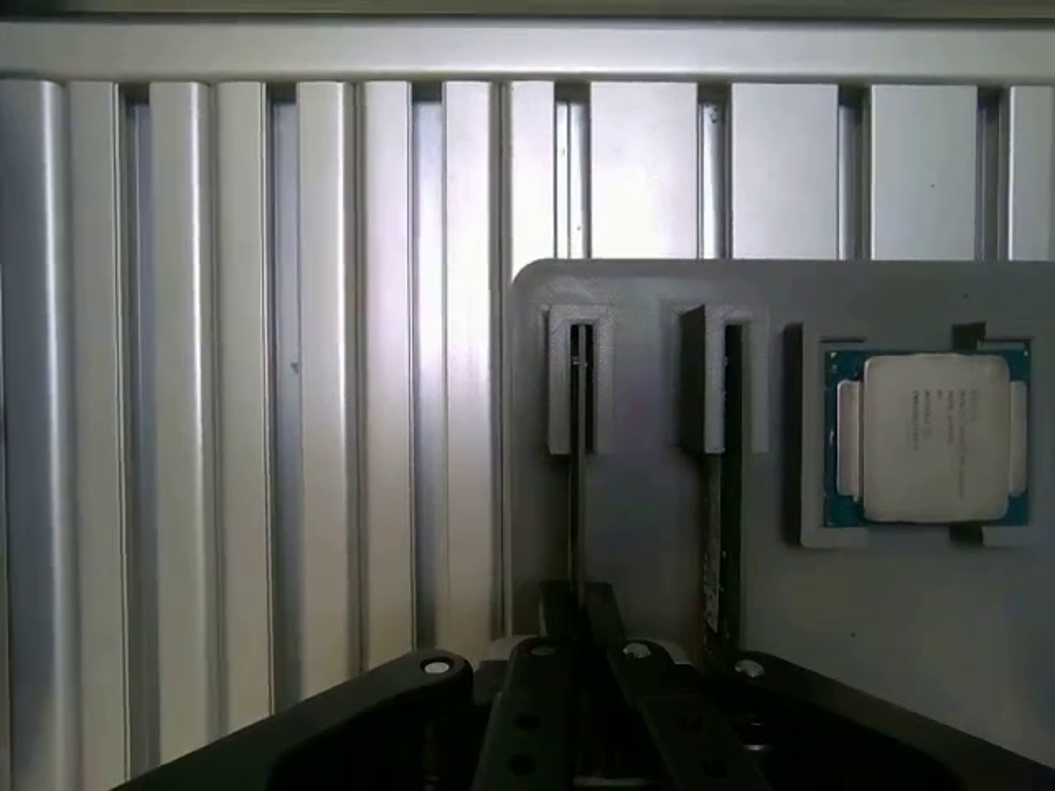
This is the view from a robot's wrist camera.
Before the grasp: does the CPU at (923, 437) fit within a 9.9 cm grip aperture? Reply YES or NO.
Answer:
YES
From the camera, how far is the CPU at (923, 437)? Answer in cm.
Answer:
16.0 cm
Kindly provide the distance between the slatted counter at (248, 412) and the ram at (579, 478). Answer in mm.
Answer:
93 mm
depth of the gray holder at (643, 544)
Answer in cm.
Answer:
17.3 cm
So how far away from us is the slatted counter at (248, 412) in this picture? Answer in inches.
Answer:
7.0 in
